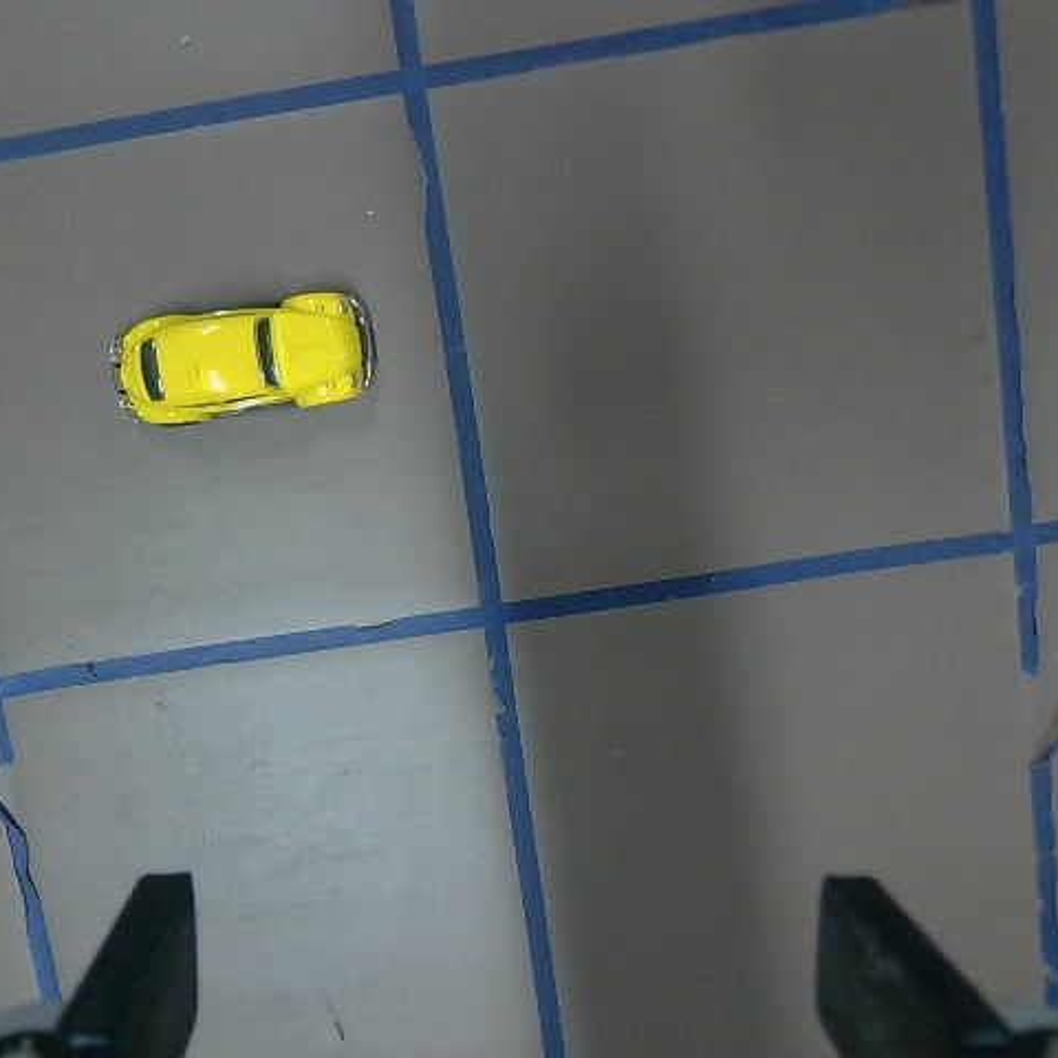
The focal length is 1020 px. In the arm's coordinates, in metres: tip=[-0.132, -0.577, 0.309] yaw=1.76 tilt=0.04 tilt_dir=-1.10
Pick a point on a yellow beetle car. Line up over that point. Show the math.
Yellow beetle car: pixel (305, 351)
Where the gripper would land: (473, 577)
Gap right in the picture: about -0.070 m
Gap up in the picture: about 0.103 m
Picture right, in the arm's axes = (cos(yaw), sin(yaw)) = (cos(1.76), sin(1.76)) = (-0.188, 0.982)
Picture up, in the arm's axes = (-sin(yaw), cos(yaw)) = (-0.982, -0.188)
Move = gap right * picture right + gap up * picture up = -0.070 * (-0.188, 0.982) + 0.103 * (-0.982, -0.188) = (-0.088, -0.088) m
Target = tip + move = (-0.132, -0.577) + (-0.088, -0.088) = (-0.220, -0.665) m
Length of the move = sqrt((-0.088)^2 + (-0.088)^2) = 0.124 m
Lined up already (within 0.02 m)? 0.124 >= 0.02, so no
